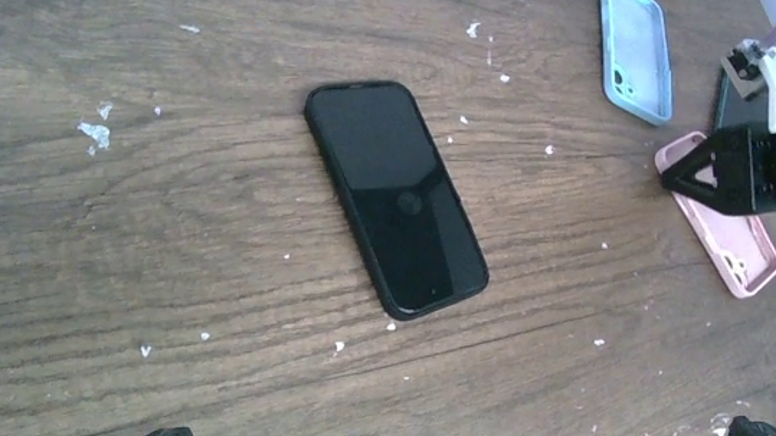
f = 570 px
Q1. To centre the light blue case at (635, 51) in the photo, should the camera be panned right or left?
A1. right

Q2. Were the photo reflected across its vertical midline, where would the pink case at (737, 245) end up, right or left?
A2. left

